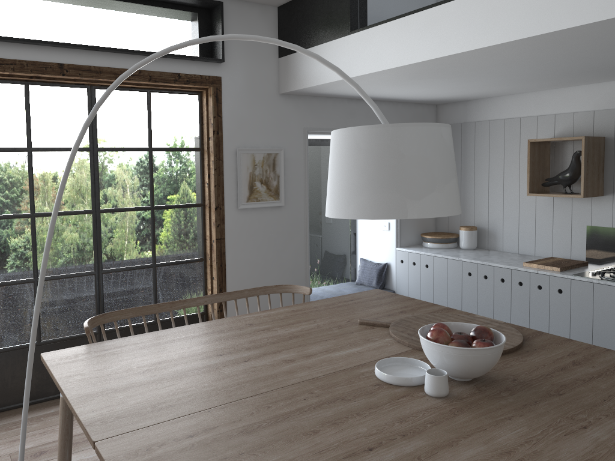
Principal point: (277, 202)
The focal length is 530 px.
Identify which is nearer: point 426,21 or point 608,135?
point 426,21

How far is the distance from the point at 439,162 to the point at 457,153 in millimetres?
3779

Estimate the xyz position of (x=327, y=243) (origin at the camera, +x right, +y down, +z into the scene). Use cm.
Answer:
(52, 42, 544)

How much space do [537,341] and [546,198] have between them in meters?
2.40

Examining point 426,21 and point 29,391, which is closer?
point 29,391

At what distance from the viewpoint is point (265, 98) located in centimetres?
426

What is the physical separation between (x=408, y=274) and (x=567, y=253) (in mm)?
1359

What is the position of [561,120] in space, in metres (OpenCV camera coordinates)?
(2.31, -0.66, 4.30)

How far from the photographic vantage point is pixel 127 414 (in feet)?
5.78

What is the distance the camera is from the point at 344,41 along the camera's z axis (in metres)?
3.62

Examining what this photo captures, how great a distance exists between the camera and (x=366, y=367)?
6.98ft

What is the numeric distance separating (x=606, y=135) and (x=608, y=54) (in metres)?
1.27

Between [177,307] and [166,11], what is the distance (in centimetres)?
221

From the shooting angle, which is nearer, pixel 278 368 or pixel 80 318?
pixel 278 368

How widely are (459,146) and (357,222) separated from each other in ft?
4.20

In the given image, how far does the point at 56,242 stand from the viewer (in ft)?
11.8

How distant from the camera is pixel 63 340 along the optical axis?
3636 millimetres

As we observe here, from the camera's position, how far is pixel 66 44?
133 inches

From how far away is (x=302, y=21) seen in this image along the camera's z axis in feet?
13.1

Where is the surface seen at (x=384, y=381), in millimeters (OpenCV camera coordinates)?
(402, 669, 1979)

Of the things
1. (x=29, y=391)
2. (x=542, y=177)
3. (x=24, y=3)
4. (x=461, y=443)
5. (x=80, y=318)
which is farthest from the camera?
(x=542, y=177)

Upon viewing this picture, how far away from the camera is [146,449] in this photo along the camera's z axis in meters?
1.54

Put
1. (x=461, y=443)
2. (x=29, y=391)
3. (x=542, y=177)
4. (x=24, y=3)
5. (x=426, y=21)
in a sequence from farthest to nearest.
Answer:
(x=542, y=177) > (x=24, y=3) > (x=426, y=21) > (x=29, y=391) > (x=461, y=443)
